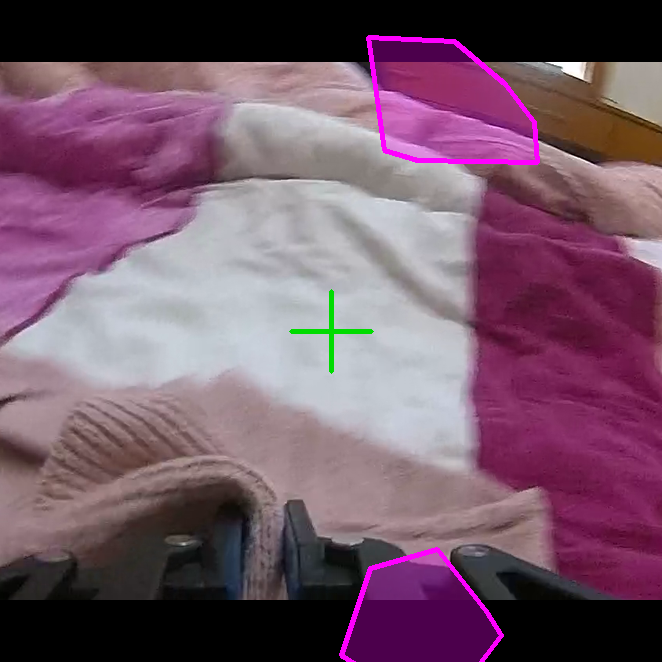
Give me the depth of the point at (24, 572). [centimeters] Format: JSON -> {"estimate_cm": 7}
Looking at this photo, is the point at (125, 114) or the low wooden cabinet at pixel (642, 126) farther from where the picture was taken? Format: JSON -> {"estimate": "low wooden cabinet at pixel (642, 126)"}
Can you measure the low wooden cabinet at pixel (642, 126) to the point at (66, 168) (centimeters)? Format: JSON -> {"estimate_cm": 219}
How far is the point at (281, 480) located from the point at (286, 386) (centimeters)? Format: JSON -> {"estimate_cm": 9}
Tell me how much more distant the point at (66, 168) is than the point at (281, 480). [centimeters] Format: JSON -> {"estimate_cm": 33}
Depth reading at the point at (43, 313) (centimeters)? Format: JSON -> {"estimate_cm": 36}
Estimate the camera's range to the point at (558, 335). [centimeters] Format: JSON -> {"estimate_cm": 46}
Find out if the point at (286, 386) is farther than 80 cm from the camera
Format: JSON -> {"estimate": false}
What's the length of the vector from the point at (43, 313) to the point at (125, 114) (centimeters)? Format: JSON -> {"estimate_cm": 38}
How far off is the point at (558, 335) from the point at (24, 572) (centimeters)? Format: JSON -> {"estimate_cm": 45}
